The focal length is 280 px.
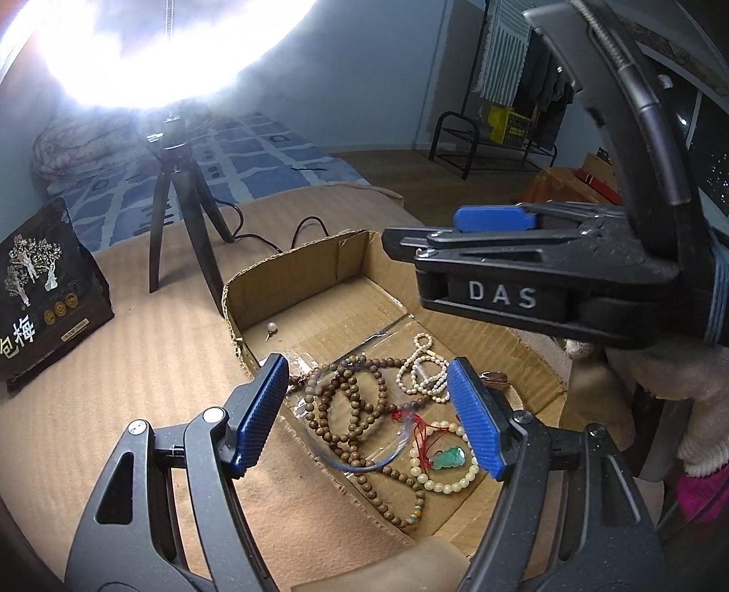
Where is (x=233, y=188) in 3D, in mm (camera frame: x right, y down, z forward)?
(-260, -195, 485)

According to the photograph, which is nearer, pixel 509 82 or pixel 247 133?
pixel 247 133

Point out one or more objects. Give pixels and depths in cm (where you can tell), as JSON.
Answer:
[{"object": "black printed bag", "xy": [41, 292]}, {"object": "black tripod", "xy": [195, 227], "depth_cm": 22.4}, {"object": "green pendant", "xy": [449, 458], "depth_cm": 18.0}, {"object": "shallow cardboard box", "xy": [296, 269], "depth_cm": 25.8}, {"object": "white pearl string", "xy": [424, 369]}, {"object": "pearl stud", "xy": [272, 327], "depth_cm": 24.8}]

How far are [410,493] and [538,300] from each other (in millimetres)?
174

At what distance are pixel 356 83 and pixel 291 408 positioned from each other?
1.76 m

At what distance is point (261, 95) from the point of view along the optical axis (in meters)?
1.16

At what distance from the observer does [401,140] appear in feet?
6.04

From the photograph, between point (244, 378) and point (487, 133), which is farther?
point (487, 133)

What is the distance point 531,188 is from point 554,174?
164 millimetres

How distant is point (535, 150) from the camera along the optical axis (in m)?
2.23

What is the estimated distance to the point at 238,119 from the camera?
0.98 metres

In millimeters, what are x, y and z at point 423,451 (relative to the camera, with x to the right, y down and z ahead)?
(44, 123, 182)

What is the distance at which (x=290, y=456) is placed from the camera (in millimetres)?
178

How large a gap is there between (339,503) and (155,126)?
1.102 ft

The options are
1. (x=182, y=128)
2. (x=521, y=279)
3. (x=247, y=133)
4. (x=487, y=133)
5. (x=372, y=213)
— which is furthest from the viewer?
(x=487, y=133)

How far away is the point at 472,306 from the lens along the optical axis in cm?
8.4

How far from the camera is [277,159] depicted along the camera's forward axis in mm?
618

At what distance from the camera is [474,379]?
0.316 feet
